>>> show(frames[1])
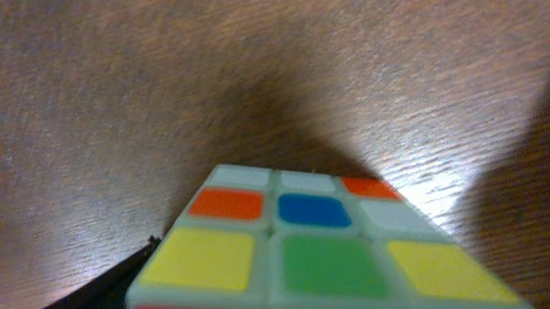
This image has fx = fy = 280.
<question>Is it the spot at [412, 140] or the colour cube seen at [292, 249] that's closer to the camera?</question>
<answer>The colour cube seen at [292, 249].</answer>
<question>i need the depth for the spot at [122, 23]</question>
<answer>79 mm.</answer>
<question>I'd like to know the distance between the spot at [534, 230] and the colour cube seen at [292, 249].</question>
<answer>99 mm.</answer>
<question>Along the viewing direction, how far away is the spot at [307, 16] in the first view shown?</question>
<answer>79 mm.</answer>
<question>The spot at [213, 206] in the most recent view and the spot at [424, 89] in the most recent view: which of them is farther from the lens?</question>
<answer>The spot at [424, 89] in the most recent view.</answer>
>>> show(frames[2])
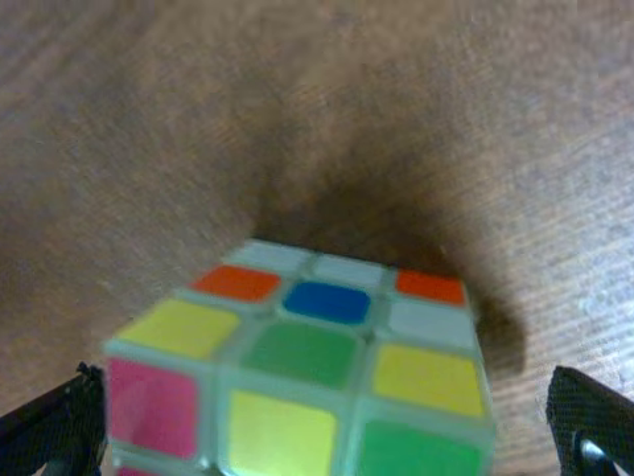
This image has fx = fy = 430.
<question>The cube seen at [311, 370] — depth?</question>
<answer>62 mm.</answer>
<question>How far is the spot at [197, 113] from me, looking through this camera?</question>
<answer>109 mm.</answer>
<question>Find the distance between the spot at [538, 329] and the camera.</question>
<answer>104 mm.</answer>
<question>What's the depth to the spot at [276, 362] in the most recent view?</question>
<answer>63 mm.</answer>
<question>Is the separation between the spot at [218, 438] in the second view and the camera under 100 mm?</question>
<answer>Yes.</answer>
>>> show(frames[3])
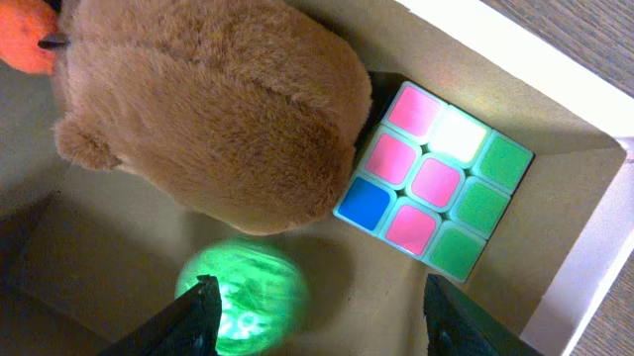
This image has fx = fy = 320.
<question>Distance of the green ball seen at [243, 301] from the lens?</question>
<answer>154 mm.</answer>
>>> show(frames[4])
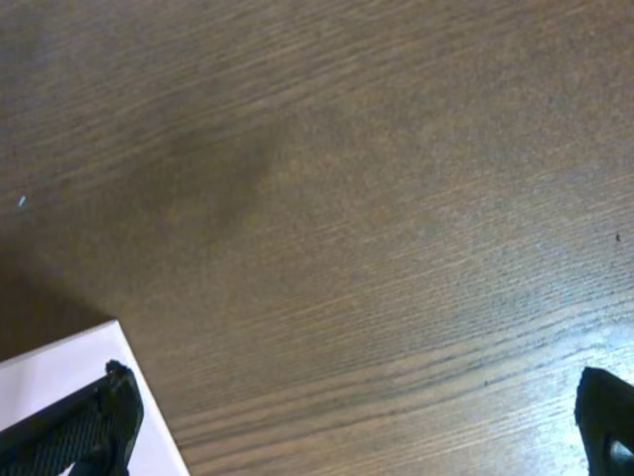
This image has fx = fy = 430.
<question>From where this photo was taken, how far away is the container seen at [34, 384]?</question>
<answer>240 mm.</answer>
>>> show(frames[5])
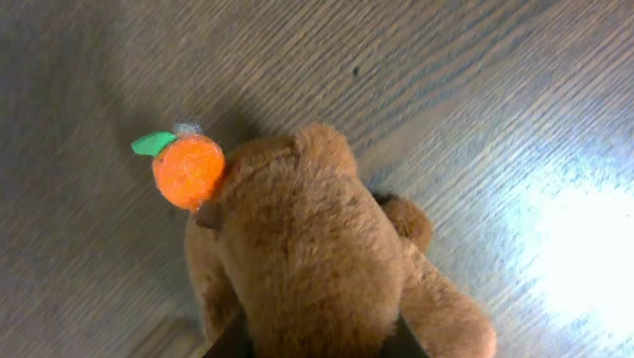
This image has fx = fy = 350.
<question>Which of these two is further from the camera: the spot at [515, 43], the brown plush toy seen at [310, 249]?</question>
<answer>The spot at [515, 43].</answer>
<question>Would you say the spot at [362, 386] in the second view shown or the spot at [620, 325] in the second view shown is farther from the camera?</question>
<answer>The spot at [620, 325] in the second view shown.</answer>
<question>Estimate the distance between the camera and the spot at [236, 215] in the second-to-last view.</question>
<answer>232 mm.</answer>
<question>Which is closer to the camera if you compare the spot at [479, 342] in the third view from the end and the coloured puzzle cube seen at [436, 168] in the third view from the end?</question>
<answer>The spot at [479, 342] in the third view from the end.</answer>
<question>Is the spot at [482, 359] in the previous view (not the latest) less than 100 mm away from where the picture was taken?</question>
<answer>No.</answer>
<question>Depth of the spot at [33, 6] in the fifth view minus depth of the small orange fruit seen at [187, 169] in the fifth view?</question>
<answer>46 mm.</answer>
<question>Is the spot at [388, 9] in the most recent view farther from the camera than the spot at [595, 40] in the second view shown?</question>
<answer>Yes.</answer>
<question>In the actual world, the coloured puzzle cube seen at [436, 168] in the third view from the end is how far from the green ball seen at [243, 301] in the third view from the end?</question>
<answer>108 mm.</answer>
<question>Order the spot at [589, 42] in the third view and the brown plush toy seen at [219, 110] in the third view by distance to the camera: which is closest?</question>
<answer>The brown plush toy seen at [219, 110] in the third view.</answer>
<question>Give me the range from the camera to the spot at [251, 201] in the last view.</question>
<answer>90 mm.</answer>
